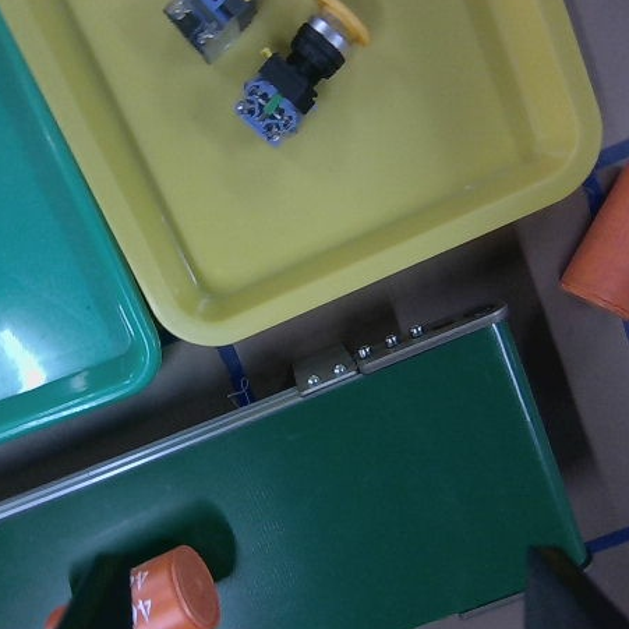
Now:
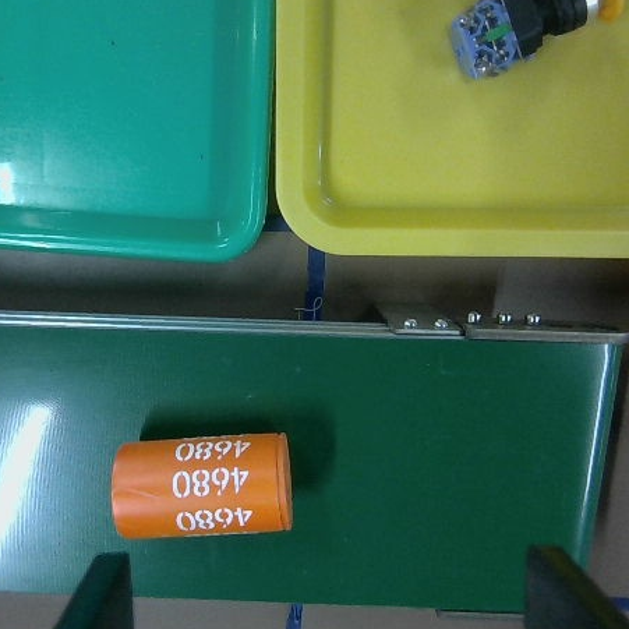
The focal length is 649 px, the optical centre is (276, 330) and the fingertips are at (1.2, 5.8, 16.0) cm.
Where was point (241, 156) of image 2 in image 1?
[115, 295]
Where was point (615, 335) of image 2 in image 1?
[495, 314]
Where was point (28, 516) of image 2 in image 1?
out of view
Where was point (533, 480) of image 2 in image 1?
[488, 474]
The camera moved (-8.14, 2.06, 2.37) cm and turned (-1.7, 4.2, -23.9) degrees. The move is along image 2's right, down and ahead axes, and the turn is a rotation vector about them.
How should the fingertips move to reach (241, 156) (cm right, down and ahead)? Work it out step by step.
In image 1: (115, 295)
Lens distortion: small
Corrected for the turn = (115, 295) rotated by (1.7, -4.2, 23.9) degrees = (97, 202)
Disparity in x = 97 − 241 = -144 px
Pixels from centre = 97 − 276 = -179 px
Depth = (focal length × move right − pixels from centre × move ahead) ÷ disparity = (649 × (-8.14) − (-179) × 2.37) ÷ (-144) = (-5282.86 − (-424.23)) ÷ (-144) = -4858.63 ÷ (-144) = 33.7 cm
Right of the camera = (x − centre x) × depth ÷ focal length = (241 − 276) × 33.7 ÷ 649 = -1.8 cm
Down from the camera = (y − centre y) × depth ÷ focal length = (156 − 330) × 33.7 ÷ 649 = -9.0 cm
From the fingertips = (right, down, depth) − fingertips = (-1.8, -9.0, 33.7) − (1.2, 5.8, 16.0) = (-3.0, -14.8, 17.7) cm
Would the fingertips close on that exact spot? no
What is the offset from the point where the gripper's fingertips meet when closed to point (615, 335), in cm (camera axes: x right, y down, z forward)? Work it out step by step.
In image 1: (495, 314)
Lens distortion: small
Corrected for the turn = (495, 314) rotated by (1.7, -4.2, 23.9) degrees = (436, 374)
Disparity in x = 436 − 615 = -179 px
Pixels from centre = 436 − 276 = 160 px
Depth = (focal length × move right − pixels from centre × move ahead) ÷ disparity = (649 × (-8.14) − 160 × 2.37) ÷ (-179) = (-5282.86 − 379.2) ÷ (-179) = -5662.06 ÷ (-179) = 31.6 cm
Right of the camera = (x − centre x) × depth ÷ focal length = (615 − 276) × 31.6 ÷ 649 = 16.5 cm
Down from the camera = (y − centre y) × depth ÷ focal length = (335 − 330) × 31.6 ÷ 649 = 0.2 cm
From the fingertips = (right, down, depth) − fingertips = (16.5, 0.2, 31.6) − (1.2, 5.8, 16.0) = (15.3, -5.6, 15.6) cm
Would the fingertips close on that exact spot? no
